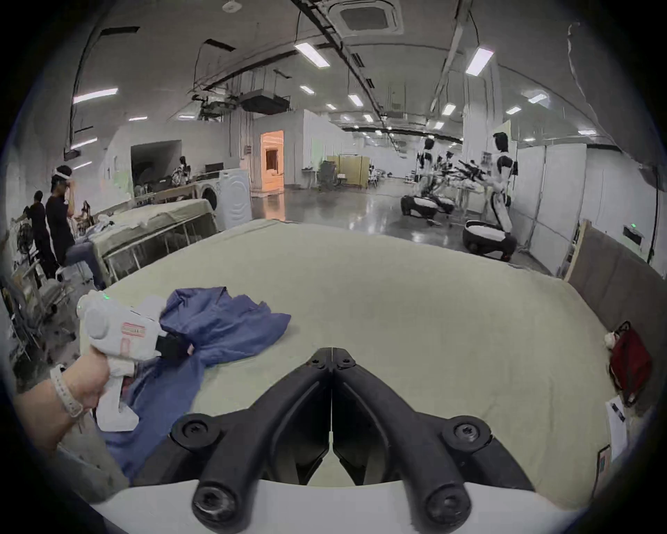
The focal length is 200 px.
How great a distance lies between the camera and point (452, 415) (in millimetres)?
213

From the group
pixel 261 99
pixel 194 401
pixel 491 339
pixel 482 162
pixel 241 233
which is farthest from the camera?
pixel 261 99

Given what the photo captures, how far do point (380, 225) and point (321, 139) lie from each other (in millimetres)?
5800

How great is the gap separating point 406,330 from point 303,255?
1.529ft

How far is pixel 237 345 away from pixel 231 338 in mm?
23

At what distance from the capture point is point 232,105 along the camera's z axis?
4.959 meters

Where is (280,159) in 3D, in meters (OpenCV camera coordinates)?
(-2.023, -4.126, 6.625)

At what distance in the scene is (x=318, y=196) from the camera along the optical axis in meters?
5.392

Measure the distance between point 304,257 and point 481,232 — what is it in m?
2.219

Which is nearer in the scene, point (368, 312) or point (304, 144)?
point (368, 312)

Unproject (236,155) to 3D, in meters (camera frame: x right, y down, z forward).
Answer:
(-3.663, -4.240, 6.106)

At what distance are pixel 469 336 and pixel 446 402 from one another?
192 millimetres

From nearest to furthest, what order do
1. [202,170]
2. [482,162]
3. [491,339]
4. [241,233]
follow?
1. [491,339]
2. [241,233]
3. [482,162]
4. [202,170]

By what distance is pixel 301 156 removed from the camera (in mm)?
6165

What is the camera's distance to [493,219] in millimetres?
3148

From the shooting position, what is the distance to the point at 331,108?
245.67 inches

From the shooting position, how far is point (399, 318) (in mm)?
430

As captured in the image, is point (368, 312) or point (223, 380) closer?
point (223, 380)

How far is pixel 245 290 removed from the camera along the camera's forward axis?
50.8cm

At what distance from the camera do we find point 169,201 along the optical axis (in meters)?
2.190

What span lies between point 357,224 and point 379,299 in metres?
2.593

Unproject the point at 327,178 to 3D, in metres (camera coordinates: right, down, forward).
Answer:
(-0.212, -3.064, 6.337)
